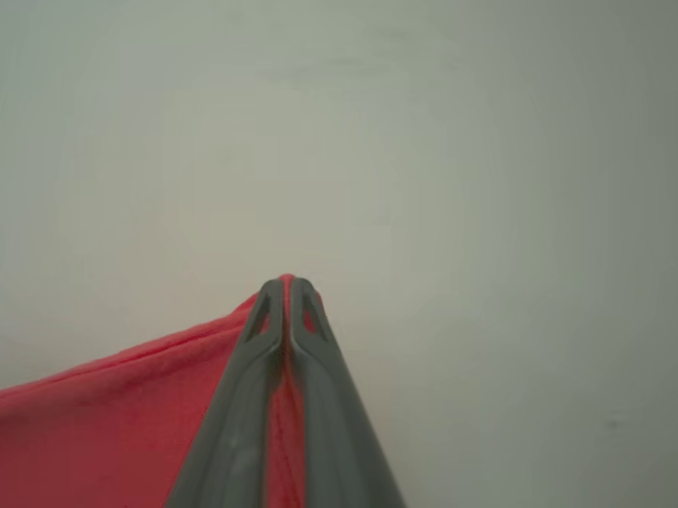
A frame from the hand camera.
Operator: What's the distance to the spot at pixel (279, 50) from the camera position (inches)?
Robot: roughly 11.3 in
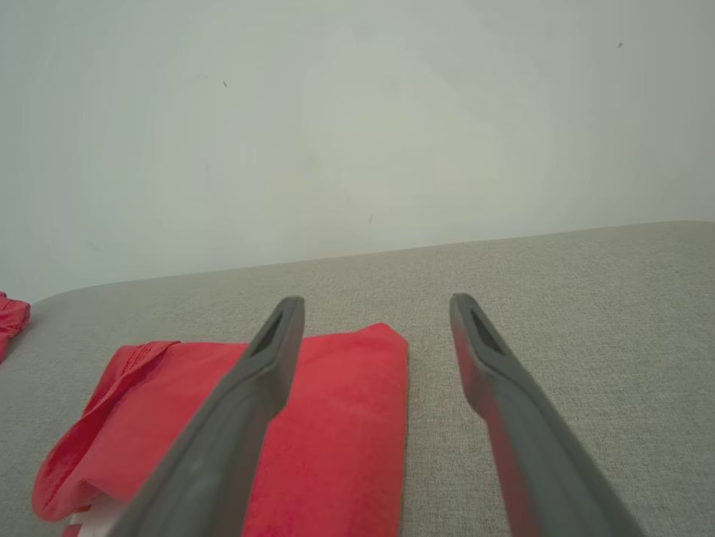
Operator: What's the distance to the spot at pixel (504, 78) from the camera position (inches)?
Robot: roughly 20.3 in
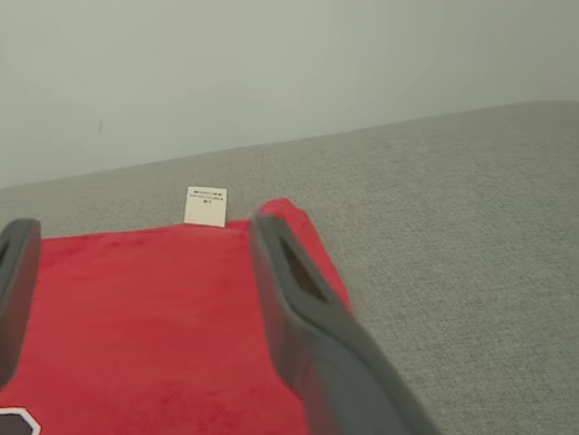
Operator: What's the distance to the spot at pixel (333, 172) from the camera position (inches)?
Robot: roughly 15.9 in
